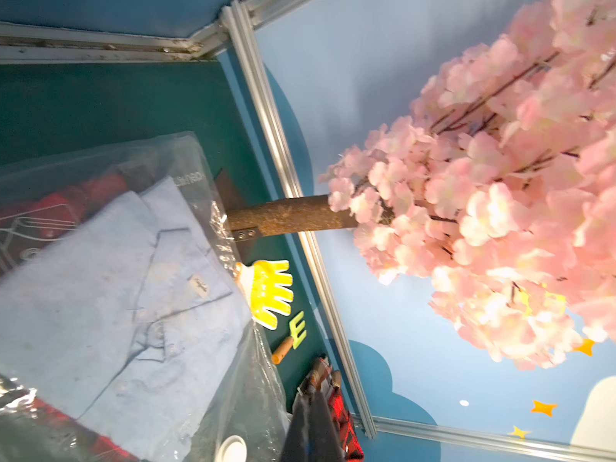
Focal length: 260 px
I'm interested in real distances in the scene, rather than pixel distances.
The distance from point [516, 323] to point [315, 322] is 0.56 m.
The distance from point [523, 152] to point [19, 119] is 0.45 m.
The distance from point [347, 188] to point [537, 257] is 0.18 m.
